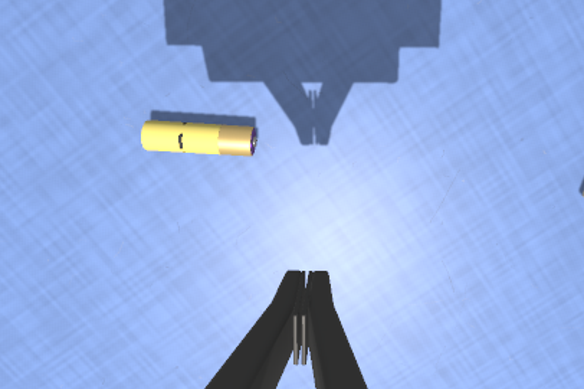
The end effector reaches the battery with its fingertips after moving five centimetres left, four centimetres up and seven centimetres forward.
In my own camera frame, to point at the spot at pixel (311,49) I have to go up.
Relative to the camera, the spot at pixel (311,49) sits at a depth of twenty centimetres.
